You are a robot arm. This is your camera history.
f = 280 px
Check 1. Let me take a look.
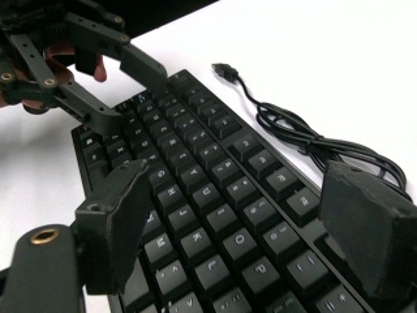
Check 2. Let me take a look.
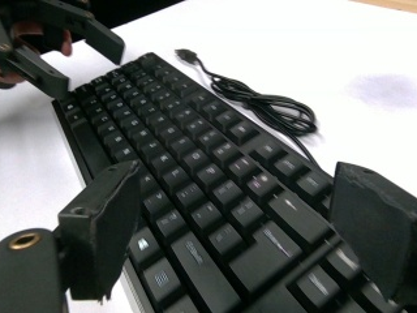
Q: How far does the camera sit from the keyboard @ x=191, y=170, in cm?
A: approximately 19.1 cm
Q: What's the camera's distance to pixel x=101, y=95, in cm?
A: approximately 28.6 cm
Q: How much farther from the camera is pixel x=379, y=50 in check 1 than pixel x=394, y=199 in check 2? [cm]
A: 18.6 cm
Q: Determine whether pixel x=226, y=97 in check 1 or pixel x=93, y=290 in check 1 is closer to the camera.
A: pixel x=93, y=290 in check 1
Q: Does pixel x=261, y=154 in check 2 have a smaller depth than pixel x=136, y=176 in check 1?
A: no
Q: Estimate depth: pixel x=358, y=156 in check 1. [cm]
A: approximately 17.4 cm
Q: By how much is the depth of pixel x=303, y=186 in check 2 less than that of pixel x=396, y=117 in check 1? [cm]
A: 3.7 cm
